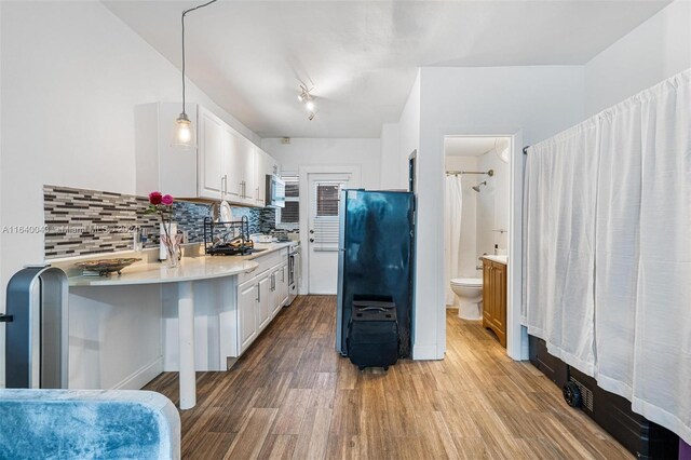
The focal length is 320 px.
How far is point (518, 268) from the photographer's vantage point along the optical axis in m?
2.91

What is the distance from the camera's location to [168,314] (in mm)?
2680

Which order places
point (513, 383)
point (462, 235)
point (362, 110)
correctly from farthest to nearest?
point (462, 235) → point (362, 110) → point (513, 383)

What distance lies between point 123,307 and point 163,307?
1.38ft

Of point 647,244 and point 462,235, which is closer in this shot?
point 647,244

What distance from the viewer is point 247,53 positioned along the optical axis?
8.72 ft

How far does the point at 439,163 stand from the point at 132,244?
2570mm

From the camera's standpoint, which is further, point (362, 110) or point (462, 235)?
point (462, 235)

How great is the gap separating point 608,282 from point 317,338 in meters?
2.55

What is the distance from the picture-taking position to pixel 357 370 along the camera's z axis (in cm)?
271

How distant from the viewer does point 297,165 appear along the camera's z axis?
5.42m

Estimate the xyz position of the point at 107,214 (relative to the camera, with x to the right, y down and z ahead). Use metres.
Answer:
(-1.58, -0.10, 2.14)

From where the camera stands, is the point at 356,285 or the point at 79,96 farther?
the point at 356,285

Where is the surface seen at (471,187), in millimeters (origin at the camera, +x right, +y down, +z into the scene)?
(1853, -628, 4762)

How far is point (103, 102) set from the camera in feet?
6.91

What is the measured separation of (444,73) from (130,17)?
247 centimetres

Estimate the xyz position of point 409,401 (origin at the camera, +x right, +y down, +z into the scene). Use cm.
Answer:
(45, 119, 225)

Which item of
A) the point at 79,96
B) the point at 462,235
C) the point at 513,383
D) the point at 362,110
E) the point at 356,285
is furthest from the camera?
the point at 462,235

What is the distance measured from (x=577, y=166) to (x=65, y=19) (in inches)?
128

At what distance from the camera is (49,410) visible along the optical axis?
83 centimetres

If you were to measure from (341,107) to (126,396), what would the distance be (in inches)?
145

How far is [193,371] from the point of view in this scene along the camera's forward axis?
2150 millimetres

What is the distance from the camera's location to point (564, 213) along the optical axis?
7.50 feet
